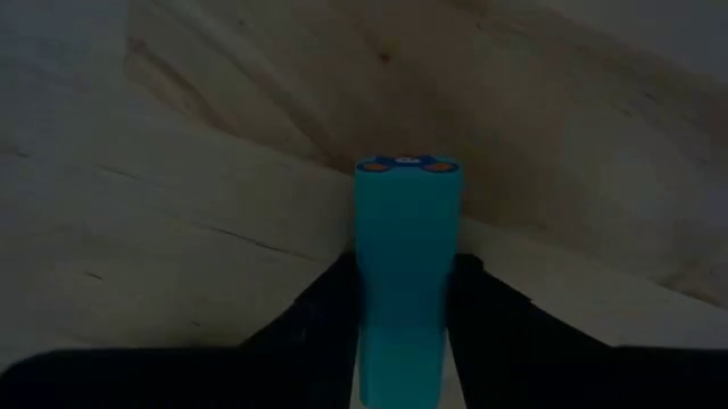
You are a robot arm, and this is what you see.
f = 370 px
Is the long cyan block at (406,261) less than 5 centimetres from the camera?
no
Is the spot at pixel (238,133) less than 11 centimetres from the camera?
yes
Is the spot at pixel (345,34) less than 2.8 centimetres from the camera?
no
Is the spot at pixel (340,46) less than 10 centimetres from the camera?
yes
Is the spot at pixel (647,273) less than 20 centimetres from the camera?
yes
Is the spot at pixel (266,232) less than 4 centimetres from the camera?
no
